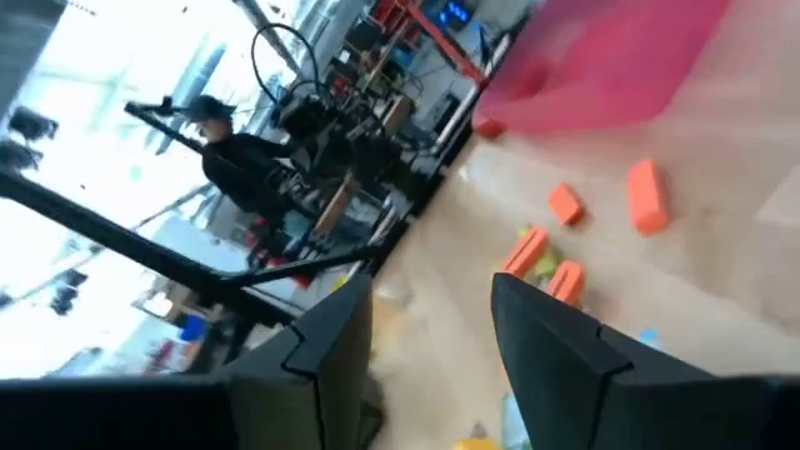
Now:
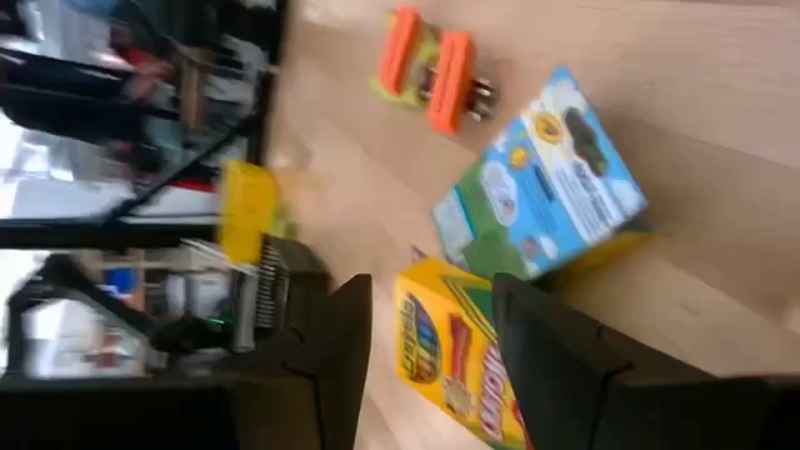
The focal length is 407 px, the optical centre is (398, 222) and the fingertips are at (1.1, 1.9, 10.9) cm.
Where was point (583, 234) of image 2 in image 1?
out of view
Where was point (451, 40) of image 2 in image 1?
[567, 268]
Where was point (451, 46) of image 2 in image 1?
[566, 273]
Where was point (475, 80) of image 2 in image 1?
[578, 305]
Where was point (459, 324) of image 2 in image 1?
out of view
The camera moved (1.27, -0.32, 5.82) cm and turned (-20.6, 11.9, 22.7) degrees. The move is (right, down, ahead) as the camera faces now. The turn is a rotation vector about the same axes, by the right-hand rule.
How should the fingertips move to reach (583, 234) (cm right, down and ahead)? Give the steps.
Match in image 1: out of view, so can't triangulate
Depth: about 15.7 cm
Right of the camera = (x - centre x) * depth / focal length = (583 - 398) * 15.7 / 407 = 7.1 cm
Down from the camera = (y - centre y) * depth / focal length = (234 - 222) * 15.7 / 407 = 0.5 cm
From the fingertips = (right, down, depth) - fingertips = (7.1, 0.5, 15.7) - (1.1, 1.9, 10.9) = (6.0, -1.4, 4.8) cm
If I closed now, would that point be between the fingertips? no
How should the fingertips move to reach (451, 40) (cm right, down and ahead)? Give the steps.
Match in image 1: (567, 268)
Lens distortion: small
Corrected for the turn = (567, 268) rotated by (20.6, -11.9, -22.7) degrees = (457, 72)
Disparity in y = 72 - 40 = 32 px
Pixels from centre = 72 - 222 = -150 px
Depth = (focal length * move down - pixels from centre * move ahead) / disparity = (407 * (-0.32) - (-150) * 5.82) / 32 = (-130.24 - (-873)) / 32 = 742.76 / 32 = 23.2 cm
Right of the camera = (x - centre x) * depth / focal length = (451 - 398) * 23.2 / 407 = 3.0 cm
Down from the camera = (y - centre y) * depth / focal length = (40 - 222) * 23.2 / 407 = -10.4 cm
From the fingertips = (right, down, depth) - fingertips = (3.0, -10.4, 23.2) - (1.1, 1.9, 10.9) = (1.9, -12.3, 12.3) cm
If I closed now, would that point be between the fingertips? no
